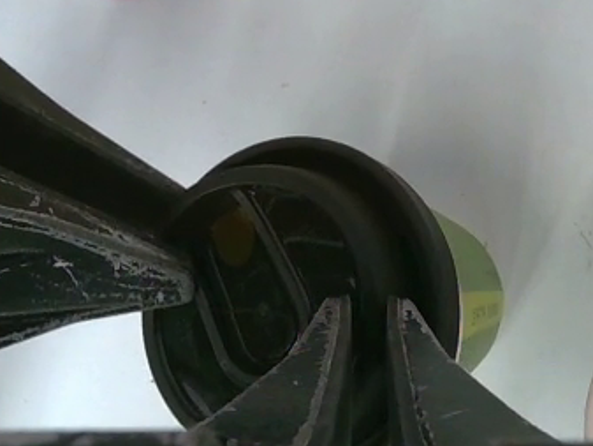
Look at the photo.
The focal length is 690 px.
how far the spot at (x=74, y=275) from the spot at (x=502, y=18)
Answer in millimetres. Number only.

190

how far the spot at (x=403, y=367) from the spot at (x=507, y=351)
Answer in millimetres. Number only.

165

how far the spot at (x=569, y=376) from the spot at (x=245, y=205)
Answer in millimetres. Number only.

145

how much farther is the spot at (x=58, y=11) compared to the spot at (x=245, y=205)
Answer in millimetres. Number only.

218

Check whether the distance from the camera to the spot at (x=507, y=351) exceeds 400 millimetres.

nope

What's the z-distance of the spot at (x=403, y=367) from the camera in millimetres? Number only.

103

